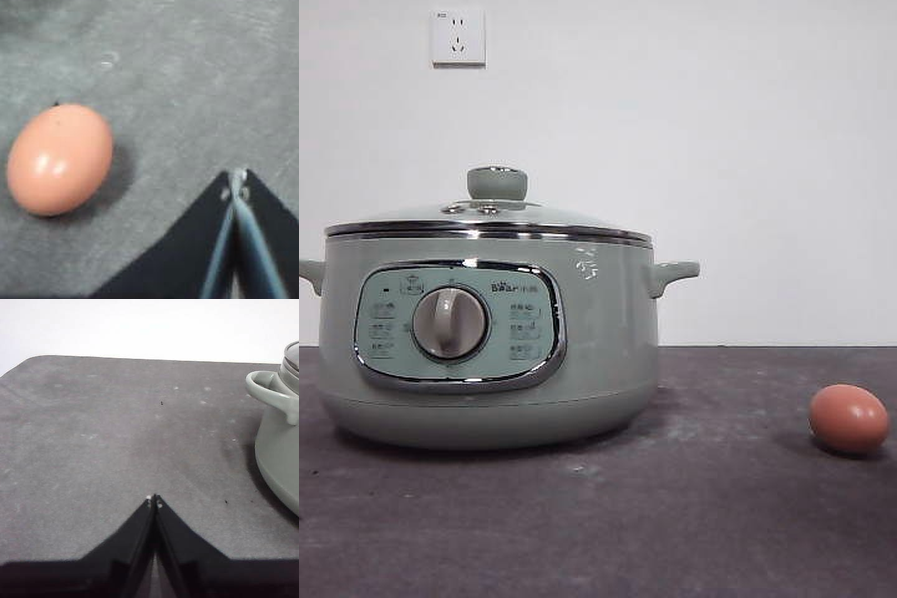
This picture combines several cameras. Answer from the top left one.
Can the hand, opened 75 mm, get around the egg seen at (61, 158)? True or false?
true

How far from the camera would you say the egg seen at (61, 158) is? [millimetres] Roughly is fine. Just the number.
251

